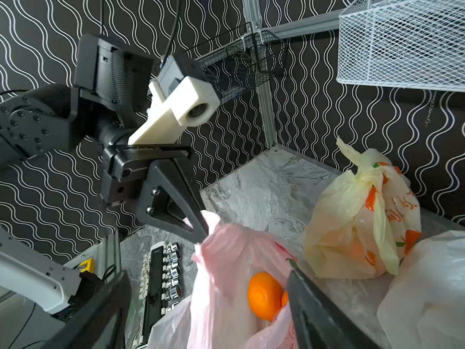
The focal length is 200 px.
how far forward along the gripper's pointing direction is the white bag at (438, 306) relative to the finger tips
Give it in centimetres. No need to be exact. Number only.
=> 9
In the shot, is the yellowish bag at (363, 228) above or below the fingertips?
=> above
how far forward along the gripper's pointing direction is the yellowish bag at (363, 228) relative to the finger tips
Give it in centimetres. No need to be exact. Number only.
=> 21
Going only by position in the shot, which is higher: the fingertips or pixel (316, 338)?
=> the fingertips
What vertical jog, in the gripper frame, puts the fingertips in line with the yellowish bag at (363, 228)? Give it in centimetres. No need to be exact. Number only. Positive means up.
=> -15
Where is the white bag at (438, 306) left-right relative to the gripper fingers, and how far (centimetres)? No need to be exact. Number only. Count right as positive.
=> 28
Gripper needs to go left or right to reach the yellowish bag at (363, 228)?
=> right
